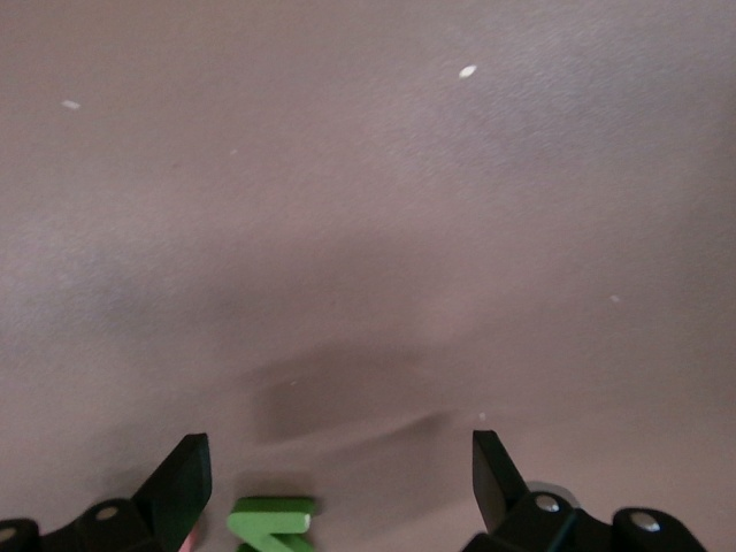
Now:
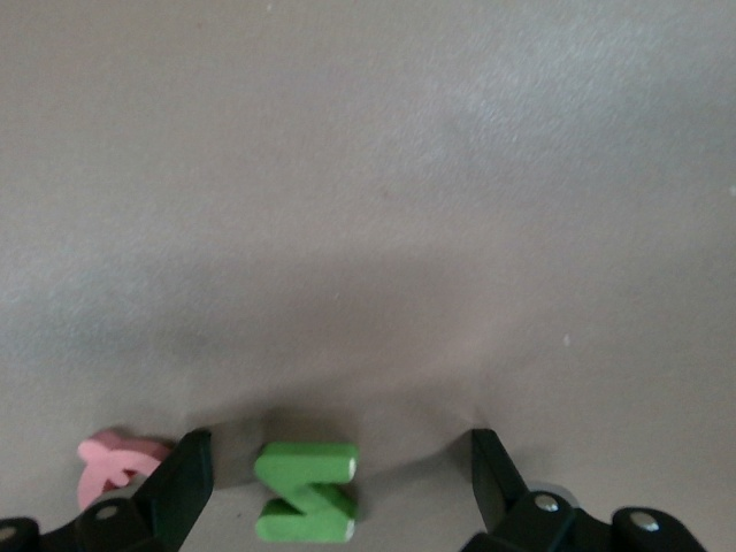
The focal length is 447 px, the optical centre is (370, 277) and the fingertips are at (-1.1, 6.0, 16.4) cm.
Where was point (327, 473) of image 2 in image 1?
[287, 526]
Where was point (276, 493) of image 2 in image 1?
[245, 541]
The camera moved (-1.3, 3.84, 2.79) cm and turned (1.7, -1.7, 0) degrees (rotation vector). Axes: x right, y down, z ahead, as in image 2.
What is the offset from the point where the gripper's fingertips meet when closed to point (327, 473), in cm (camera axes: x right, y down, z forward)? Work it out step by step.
Match in image 1: (287, 526)
Lens distortion: small
Corrected for the turn = (287, 526) rotated by (-1.7, 1.7, 0) degrees = (299, 542)
Disparity in y = 542 - 473 = 69 px
Pixels from centre = 542 - 277 = 265 px
Depth = (focal length · move down - pixels from centre · move ahead) / disparity = (447 · 3.84 - 265 · 2.79) / 69 = (1716.48 - 739.35) / 69 = 977.13 / 69 = 14.2 cm
Right of the camera = (x - centre x) · depth / focal length = (327 - 370) · 14.2 / 447 = -1.4 cm
Down from the camera = (y - centre y) · depth / focal length = (473 - 277) · 14.2 / 447 = 6.2 cm
Offset = (right, down, depth) - fingertips = (-1.4, 6.2, 14.2) - (-1.1, 6.0, 16.4) = (-0.3, 0.2, -2.2) cm
Between the fingers? yes
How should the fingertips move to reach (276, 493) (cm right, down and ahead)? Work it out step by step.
Match in image 1: (245, 541)
Lens distortion: small
Corrected for the turn = (245, 541) rotated by (-1.7, 1.7, 0) degrees = (257, 557)
Disparity in y = 557 - 493 = 64 px
Pixels from centre = 557 - 277 = 280 px
Depth = (focal length · move down - pixels from centre · move ahead) / disparity = (447 · 3.84 - 280 · 2.79) / 64 = (1716.48 - 781.2) / 64 = 935.28 / 64 = 14.6 cm
Right of the camera = (x - centre x) · depth / focal length = (276 - 370) · 14.6 / 447 = -3.1 cm
Down from the camera = (y - centre y) · depth / focal length = (493 - 277) · 14.6 / 447 = 7.1 cm
Offset = (right, down, depth) - fingertips = (-3.1, 7.1, 14.6) - (-1.1, 6.0, 16.4) = (-2.0, 1.1, -1.8) cm
Between the fingers? maybe
